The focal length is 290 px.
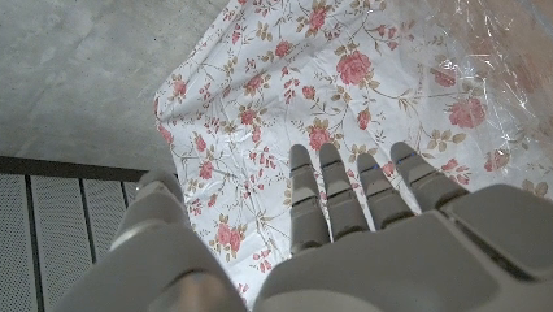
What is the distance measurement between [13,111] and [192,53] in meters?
0.686

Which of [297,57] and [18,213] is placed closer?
[297,57]

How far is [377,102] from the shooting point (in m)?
0.659

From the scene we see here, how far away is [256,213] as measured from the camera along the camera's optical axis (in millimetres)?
800

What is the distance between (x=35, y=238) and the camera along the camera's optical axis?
126.1cm

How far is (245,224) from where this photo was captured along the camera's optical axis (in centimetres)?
81.6

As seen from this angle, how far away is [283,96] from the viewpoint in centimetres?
80.9

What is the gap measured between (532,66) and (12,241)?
1627mm

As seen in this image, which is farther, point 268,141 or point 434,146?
point 268,141

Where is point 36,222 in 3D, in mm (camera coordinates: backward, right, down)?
(-1292, -968, 254)

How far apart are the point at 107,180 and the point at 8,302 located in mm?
631

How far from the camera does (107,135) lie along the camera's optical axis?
4.858 ft

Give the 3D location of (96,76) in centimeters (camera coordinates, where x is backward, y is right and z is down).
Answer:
(-118.5, -67.1, -27.7)

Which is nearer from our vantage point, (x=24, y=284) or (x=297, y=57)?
(x=297, y=57)

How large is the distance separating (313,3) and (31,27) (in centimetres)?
84.6

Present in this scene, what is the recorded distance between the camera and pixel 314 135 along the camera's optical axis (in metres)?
0.733

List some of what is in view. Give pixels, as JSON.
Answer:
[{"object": "film", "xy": [508, 117]}]

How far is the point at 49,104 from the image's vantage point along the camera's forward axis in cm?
121.4
